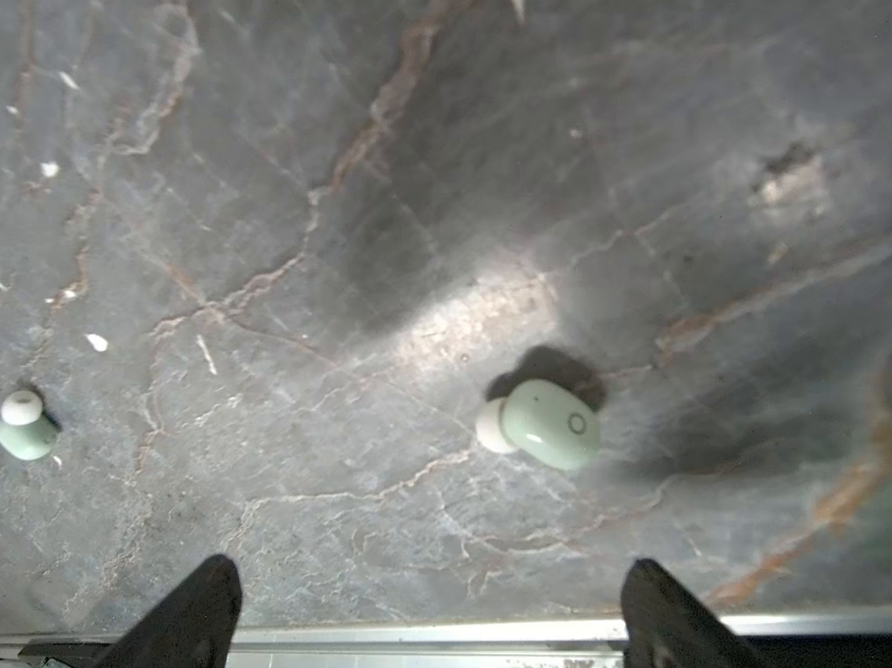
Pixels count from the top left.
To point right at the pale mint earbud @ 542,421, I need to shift 2 centimeters to the right and 3 centimeters up.
